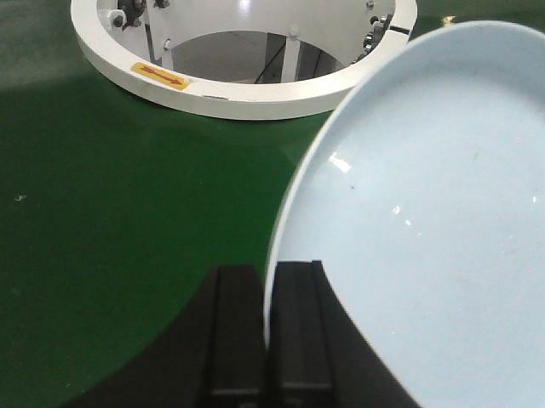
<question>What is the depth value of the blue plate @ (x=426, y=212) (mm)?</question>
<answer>around 157 mm</answer>
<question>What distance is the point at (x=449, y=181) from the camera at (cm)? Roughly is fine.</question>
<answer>around 16 cm</answer>
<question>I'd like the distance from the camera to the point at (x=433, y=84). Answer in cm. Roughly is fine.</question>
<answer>around 16 cm</answer>
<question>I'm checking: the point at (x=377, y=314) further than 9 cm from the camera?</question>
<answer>yes</answer>
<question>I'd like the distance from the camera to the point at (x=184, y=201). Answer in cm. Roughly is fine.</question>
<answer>around 48 cm</answer>
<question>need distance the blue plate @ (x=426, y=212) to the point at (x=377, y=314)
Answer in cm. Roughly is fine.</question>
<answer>around 4 cm</answer>
